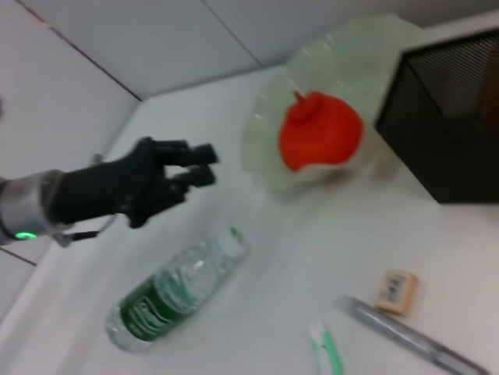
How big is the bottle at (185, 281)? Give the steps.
Actual span ≈ 18.0 cm
Endpoints: (114, 343), (241, 235)
Span in the image = √((241 - 114)² + (343 - 235)²) = 167 px
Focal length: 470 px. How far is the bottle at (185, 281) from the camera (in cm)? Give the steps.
Distance = focal length · actual span / span in the image = 470 · 18.0 / 167 = 50.7 cm
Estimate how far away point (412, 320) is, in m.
0.350
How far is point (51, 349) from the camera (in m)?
0.691
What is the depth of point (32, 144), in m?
0.907
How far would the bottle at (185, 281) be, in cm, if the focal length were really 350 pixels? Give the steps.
Distance = focal length · actual span / span in the image = 350 · 18.0 / 167 = 37.7 cm
